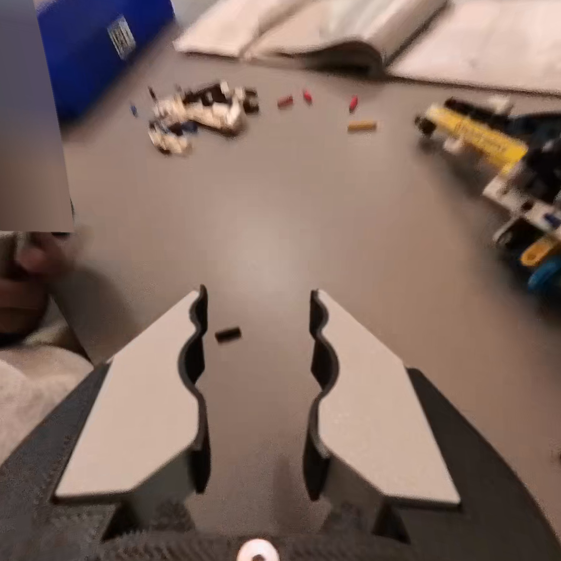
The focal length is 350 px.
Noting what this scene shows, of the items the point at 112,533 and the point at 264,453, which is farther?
the point at 264,453

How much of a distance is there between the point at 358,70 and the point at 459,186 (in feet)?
0.616

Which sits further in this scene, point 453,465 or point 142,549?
point 453,465

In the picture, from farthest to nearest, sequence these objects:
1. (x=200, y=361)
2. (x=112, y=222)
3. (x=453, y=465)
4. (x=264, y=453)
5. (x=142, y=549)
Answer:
1. (x=112, y=222)
2. (x=264, y=453)
3. (x=200, y=361)
4. (x=453, y=465)
5. (x=142, y=549)

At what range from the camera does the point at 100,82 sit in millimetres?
491

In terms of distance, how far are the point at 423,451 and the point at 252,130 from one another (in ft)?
1.110

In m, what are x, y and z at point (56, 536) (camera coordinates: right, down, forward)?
(-0.036, 0.041, 0.049)

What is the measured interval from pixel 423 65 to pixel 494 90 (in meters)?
0.069

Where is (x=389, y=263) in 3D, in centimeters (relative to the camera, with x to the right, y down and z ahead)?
(6.6, -0.8, 22.3)

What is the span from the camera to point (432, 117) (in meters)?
0.261

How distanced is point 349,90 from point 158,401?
1.146 ft

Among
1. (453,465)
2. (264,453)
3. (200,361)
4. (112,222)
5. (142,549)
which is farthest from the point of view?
(112,222)

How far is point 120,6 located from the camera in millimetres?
500

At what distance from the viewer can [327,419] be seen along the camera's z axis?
7.4 centimetres

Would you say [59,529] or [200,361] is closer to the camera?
[59,529]

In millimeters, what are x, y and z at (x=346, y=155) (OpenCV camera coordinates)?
(51, -96, 295)

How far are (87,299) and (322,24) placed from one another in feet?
1.262

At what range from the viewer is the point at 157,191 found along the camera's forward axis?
33.1 cm

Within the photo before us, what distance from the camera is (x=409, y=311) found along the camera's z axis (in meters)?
0.200

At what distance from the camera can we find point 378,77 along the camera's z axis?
35.0 centimetres

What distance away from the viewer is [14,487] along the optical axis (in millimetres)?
56

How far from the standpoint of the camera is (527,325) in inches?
7.11

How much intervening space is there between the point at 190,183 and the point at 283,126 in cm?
10.1
